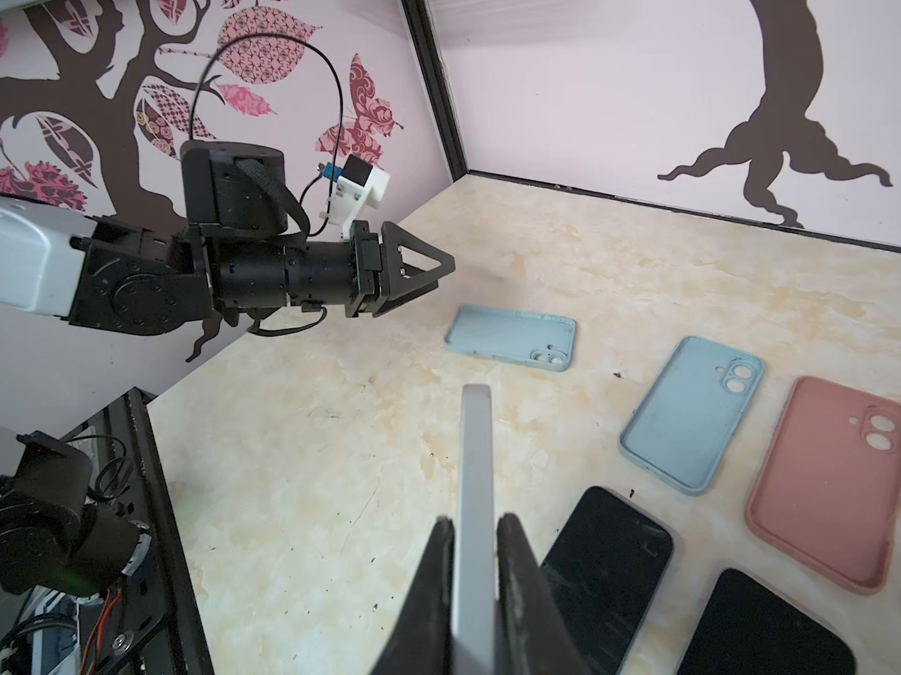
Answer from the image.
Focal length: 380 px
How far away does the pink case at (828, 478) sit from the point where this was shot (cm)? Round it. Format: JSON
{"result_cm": 28}
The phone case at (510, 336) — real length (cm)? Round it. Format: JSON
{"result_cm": 17}
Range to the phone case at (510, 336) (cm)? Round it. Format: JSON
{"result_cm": 47}
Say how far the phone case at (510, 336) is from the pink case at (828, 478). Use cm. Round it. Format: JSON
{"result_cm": 31}
